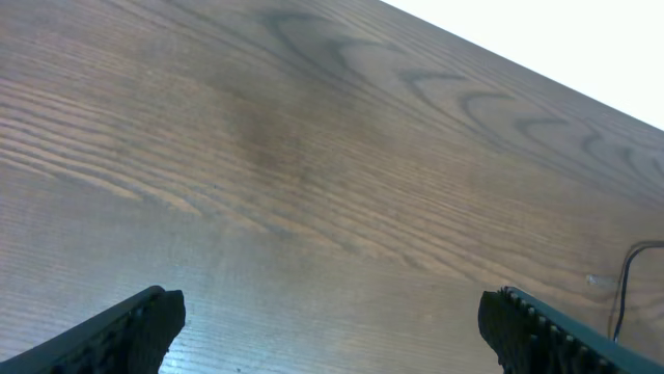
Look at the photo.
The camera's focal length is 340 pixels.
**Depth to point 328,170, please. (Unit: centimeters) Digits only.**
40.9

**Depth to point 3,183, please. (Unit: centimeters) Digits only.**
31.1

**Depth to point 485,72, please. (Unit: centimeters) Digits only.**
51.4

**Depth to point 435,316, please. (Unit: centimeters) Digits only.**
41.9

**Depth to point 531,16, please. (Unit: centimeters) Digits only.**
44.9

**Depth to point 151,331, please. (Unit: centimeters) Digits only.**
7.8

